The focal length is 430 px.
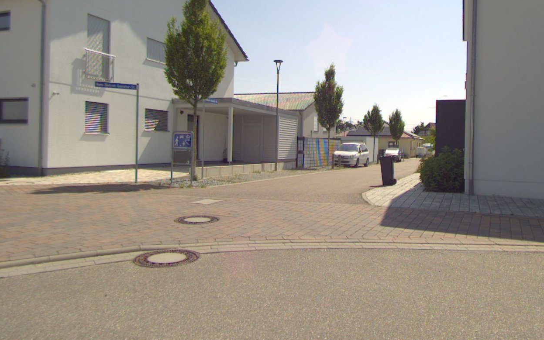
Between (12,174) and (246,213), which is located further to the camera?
(12,174)

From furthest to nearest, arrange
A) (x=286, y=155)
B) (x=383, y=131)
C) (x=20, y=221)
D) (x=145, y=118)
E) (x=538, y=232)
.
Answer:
(x=383, y=131)
(x=286, y=155)
(x=145, y=118)
(x=20, y=221)
(x=538, y=232)

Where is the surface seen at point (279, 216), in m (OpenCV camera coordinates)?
(0.15, 0.78, 7.69)

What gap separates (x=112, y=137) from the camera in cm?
1710

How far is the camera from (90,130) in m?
16.1

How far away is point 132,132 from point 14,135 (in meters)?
4.13

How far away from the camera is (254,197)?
9.95 m

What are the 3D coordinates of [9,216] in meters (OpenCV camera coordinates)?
(-4.29, 0.72, 7.44)

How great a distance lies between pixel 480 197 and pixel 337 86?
61.3 feet

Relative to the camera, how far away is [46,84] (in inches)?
570

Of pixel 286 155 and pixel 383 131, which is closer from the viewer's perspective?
pixel 286 155

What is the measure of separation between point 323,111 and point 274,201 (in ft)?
62.0

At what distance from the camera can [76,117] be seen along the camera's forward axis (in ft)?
51.2

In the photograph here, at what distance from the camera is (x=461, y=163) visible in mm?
11128

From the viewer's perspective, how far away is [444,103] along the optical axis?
572 inches

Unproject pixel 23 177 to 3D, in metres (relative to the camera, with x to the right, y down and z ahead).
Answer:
(-7.35, 0.19, 13.38)

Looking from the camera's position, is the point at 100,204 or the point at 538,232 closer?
the point at 538,232

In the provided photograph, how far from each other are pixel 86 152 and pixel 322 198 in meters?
10.1

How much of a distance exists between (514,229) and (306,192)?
529 centimetres

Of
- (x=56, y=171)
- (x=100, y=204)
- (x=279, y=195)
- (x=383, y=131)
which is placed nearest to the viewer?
(x=100, y=204)

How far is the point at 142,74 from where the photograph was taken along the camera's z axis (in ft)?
60.2

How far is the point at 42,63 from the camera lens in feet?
47.4

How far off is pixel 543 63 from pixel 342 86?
17.9m
